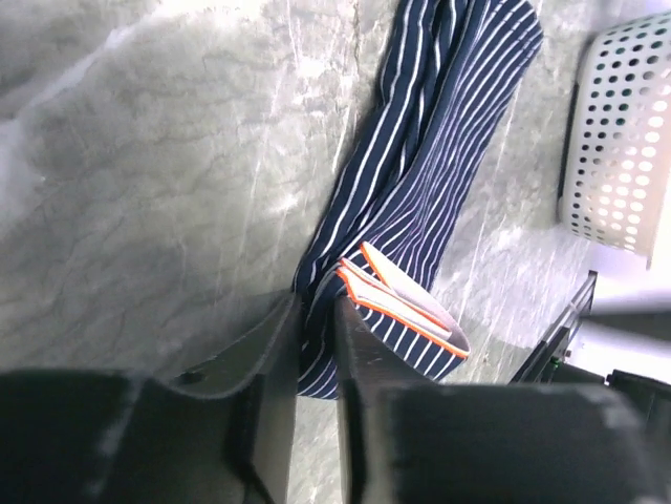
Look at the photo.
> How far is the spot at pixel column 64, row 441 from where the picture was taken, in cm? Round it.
The camera is 3 centimetres from the spot at pixel column 64, row 441.
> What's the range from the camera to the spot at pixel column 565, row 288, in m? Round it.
I'd say 0.54 metres.
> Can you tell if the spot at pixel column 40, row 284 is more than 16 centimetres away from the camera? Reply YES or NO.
NO.
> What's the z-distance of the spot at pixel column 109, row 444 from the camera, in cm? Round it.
Somewhere near 3 centimetres.
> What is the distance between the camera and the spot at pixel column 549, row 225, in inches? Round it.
That's 16 inches.
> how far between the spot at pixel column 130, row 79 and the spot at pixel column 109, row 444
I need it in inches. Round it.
I'd say 4 inches.
